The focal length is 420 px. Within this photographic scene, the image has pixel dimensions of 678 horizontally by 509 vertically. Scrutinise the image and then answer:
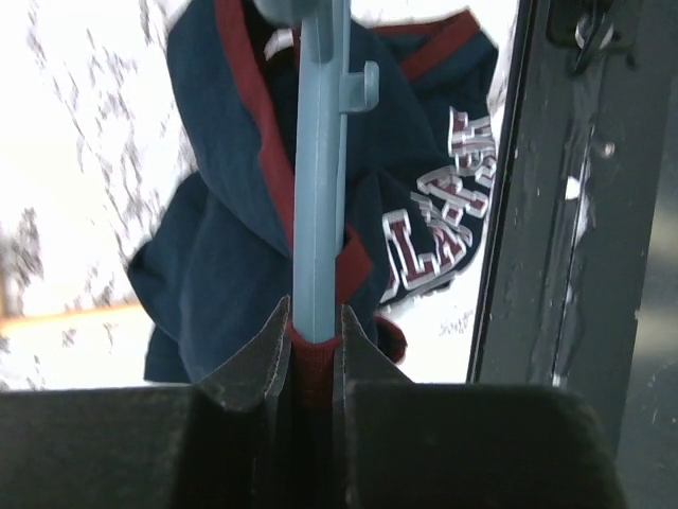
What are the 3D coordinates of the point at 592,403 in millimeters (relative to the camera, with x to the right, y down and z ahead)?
(210, 120, 344)

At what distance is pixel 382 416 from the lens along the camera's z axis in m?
0.033

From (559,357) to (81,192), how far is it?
422 mm

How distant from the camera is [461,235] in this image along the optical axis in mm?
291

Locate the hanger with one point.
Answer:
(319,159)

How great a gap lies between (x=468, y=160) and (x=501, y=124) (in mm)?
66

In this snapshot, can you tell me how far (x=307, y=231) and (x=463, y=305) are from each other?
27.2 centimetres

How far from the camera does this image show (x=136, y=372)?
34.2 cm

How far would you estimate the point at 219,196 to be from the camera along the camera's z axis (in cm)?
22.0

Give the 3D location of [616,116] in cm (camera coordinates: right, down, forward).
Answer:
(23.0, -12.0, 34.5)

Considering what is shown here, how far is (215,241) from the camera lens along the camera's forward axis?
0.705 ft

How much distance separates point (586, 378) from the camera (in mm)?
344

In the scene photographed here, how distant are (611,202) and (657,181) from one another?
4.2cm

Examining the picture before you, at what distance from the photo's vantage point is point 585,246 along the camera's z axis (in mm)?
344

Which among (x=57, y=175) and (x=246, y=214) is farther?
(x=57, y=175)

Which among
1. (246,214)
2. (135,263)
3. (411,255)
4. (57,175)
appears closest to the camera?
(246,214)

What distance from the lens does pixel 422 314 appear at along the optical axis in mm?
345

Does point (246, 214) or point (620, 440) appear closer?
point (246, 214)
